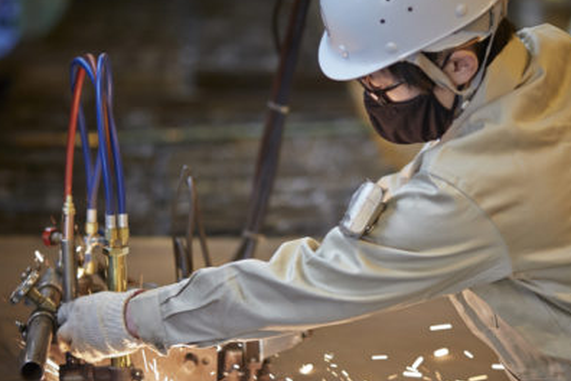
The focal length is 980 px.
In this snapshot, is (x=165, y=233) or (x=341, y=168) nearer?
(x=165, y=233)

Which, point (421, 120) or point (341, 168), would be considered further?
point (341, 168)

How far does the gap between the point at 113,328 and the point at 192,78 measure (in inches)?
373

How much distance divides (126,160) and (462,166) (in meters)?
5.65

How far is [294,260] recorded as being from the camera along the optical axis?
2.16 metres

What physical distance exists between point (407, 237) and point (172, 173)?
516 cm

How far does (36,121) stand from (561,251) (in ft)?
24.8

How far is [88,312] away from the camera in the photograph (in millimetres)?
2292

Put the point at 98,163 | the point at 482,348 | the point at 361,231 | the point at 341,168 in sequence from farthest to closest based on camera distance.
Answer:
the point at 341,168 > the point at 482,348 > the point at 98,163 > the point at 361,231

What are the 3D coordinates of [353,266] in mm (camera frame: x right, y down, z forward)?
(147, 163, 2101)

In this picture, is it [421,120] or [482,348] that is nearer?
[421,120]

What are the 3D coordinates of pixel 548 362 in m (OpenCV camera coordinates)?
(0.61, 0.40, 2.25)

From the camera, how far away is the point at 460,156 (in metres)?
2.09

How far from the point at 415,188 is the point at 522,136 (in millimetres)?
254

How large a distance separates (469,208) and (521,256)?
0.17 meters

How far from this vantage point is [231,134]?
856 cm

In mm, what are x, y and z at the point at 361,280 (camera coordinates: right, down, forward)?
(163, 195, 2105)

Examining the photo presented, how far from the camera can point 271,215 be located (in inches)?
240

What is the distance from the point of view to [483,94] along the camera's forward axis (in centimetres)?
217

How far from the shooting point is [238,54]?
12.3 metres

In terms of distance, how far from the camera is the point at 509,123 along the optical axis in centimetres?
210

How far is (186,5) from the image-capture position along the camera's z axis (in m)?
14.3

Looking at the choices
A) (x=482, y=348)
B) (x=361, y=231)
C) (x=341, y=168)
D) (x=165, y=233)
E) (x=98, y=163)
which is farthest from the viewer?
(x=341, y=168)
